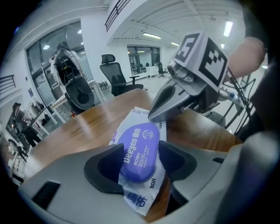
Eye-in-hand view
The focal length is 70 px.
<question>Find the distance between the purple oval plastic lid near column 139, row 147 and the camera. In centimetres, please. Round it.</question>
<answer>10 cm.</answer>
<question>does the camera sit more than 300 cm from the surface at column 134, row 67</question>
<answer>Yes.</answer>
<question>Looking at this photo, is the surface at column 85, row 123 farther from the camera than the surface at column 148, row 164?</question>
<answer>Yes.</answer>
